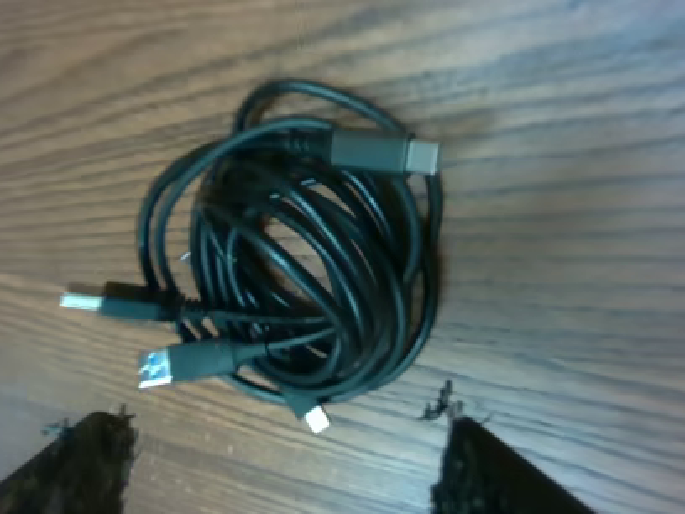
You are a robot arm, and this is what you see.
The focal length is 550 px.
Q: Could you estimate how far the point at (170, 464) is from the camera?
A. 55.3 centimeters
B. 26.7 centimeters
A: B.
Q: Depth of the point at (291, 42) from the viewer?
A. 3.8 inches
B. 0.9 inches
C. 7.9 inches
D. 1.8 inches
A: C.
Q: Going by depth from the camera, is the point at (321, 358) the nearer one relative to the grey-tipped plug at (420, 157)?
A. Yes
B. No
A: B.
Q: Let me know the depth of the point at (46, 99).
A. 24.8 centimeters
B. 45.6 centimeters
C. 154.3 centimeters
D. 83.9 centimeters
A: A.
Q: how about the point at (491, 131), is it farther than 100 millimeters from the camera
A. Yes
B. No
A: A.
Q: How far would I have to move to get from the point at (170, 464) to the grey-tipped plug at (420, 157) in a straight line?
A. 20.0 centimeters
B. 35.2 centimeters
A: A.
